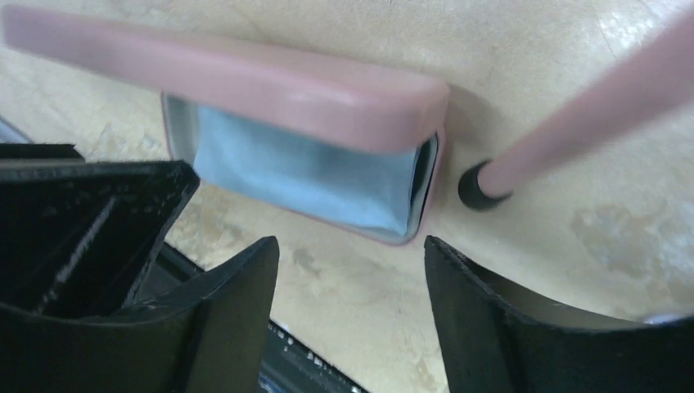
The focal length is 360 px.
By my estimate, pixel (25, 187) is 93 mm from the camera.
The distance from the camera to pixel (544, 54) is 133 mm.
In terms of distance to the camera, between pixel (461, 29) and pixel (147, 118) the larger belongs to pixel (147, 118).
Along the camera's viewing axis, pixel (503, 104) is 146 mm out.
From where the picture was taken, pixel (407, 33) is about 150 mm away.
The distance between the lens and pixel (466, 107) is 152 mm.
Taking depth into account, pixel (503, 104) and pixel (466, 107) are 15 mm apart.
The real-world distance between pixel (25, 187) and pixel (147, 118) is approximately 162 mm.
